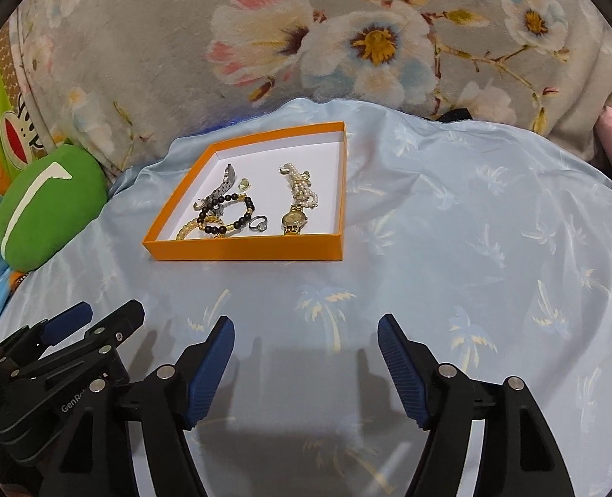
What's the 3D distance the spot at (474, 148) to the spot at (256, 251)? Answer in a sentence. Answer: The vector from the spot at (474, 148) to the spot at (256, 251) has a length of 302 millimetres.
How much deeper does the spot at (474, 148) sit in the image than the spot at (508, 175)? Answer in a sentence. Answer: The distance from the camera to the spot at (474, 148) exceeds that to the spot at (508, 175) by 36 millimetres.
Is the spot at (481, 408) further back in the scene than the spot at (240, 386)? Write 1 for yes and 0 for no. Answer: 0
